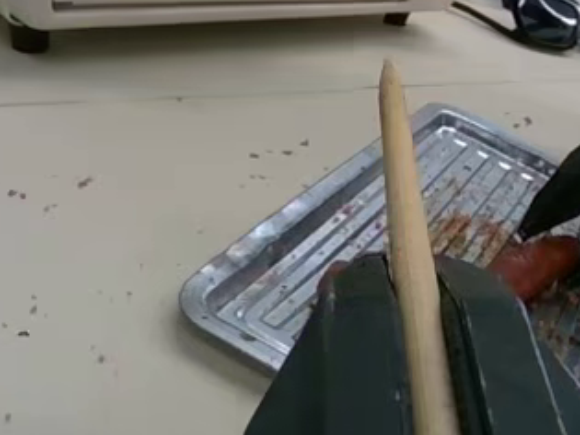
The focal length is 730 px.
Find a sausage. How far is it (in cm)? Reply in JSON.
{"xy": [531, 266], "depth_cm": 27.9}
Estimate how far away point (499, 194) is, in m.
0.34
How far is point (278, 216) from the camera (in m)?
0.27
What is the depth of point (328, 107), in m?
0.40
